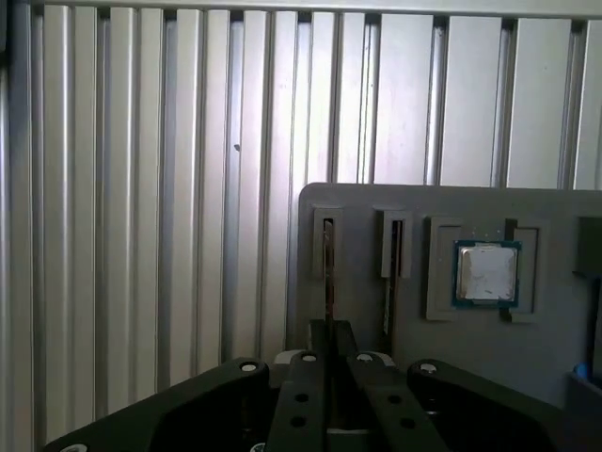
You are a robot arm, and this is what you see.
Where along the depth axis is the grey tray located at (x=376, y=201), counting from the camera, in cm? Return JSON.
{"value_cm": 20.8}
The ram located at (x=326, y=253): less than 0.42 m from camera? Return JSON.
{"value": true}
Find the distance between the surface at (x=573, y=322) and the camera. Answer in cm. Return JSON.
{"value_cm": 20.9}
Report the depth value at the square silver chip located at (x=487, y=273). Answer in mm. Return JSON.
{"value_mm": 199}
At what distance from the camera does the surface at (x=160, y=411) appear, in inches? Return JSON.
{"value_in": 3.3}
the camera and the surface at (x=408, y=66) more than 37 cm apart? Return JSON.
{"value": false}
